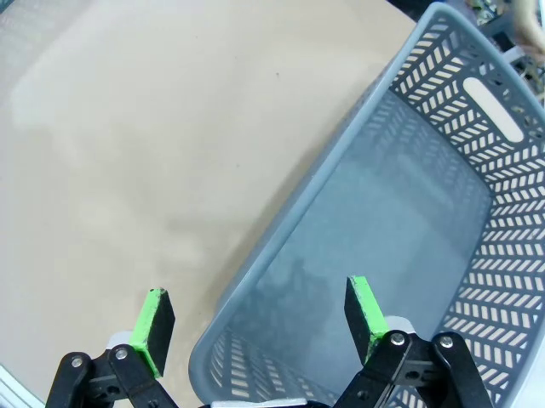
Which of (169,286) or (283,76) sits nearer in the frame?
(169,286)

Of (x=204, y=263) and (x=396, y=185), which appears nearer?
(x=204, y=263)

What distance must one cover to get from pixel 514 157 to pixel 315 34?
0.24 m

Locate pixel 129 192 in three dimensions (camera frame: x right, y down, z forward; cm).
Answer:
(-11.7, -1.6, 23.6)

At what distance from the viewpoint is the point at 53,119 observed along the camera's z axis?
0.23 m

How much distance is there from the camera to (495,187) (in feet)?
0.96

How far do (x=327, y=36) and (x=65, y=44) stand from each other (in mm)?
279

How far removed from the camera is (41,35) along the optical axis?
23.1 centimetres

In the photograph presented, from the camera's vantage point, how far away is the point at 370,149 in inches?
10.91

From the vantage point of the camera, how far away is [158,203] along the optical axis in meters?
0.24

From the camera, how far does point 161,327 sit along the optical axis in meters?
0.11

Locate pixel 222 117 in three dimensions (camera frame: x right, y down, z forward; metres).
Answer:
(-0.043, -0.081, 0.258)

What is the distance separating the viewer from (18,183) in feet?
0.71

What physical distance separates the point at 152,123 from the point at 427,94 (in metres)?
0.26

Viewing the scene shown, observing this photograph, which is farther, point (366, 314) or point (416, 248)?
point (416, 248)

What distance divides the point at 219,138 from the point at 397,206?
173 millimetres

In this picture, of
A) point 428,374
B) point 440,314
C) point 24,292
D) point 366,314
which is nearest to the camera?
point 428,374

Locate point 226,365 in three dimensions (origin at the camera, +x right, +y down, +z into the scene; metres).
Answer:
(-0.026, 0.086, 0.157)

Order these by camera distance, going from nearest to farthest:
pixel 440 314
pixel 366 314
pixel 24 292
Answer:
pixel 366 314 < pixel 24 292 < pixel 440 314

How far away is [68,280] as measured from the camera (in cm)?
21.7

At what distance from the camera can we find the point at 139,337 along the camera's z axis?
0.316 feet

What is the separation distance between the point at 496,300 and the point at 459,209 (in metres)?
0.11

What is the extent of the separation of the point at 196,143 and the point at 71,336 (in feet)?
0.66
